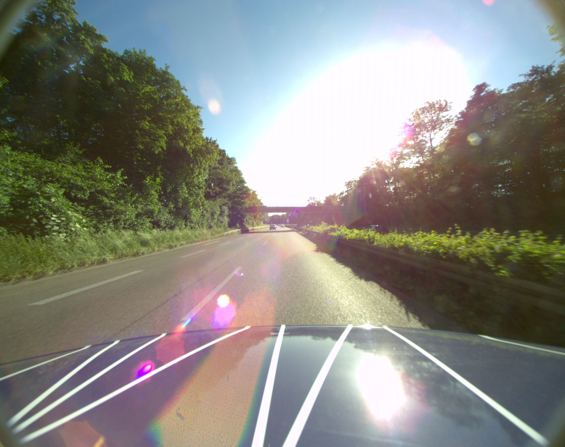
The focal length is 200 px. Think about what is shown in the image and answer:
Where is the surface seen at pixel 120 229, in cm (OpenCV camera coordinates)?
(-1103, 24, 1342)

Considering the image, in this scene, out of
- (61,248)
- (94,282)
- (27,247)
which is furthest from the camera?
(61,248)

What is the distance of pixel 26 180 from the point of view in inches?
355

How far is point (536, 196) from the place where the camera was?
1653cm

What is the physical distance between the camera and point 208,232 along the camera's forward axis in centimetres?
2433

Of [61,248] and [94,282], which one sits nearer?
[94,282]

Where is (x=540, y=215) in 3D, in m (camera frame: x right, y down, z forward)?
(21.84, -0.86, 16.87)

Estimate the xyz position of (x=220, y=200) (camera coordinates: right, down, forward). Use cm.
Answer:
(-1229, -497, 3867)

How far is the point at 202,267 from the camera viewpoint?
8.18 m

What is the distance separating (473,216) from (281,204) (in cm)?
3595

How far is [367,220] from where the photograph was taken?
160 feet

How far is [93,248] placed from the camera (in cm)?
918

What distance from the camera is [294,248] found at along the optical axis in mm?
13342

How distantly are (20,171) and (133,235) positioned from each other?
6.40 meters

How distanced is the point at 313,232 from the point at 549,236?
15.8m

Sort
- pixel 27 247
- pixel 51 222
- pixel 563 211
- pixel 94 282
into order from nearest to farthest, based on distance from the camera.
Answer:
pixel 94 282 → pixel 27 247 → pixel 51 222 → pixel 563 211

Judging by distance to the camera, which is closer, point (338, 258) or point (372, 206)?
point (338, 258)

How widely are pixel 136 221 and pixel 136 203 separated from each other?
7.06 ft

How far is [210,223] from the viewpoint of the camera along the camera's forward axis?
30742 millimetres

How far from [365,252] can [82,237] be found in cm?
1376

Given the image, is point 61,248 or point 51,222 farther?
point 51,222

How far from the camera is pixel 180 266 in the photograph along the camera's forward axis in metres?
8.49

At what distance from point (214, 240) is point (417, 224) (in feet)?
95.5
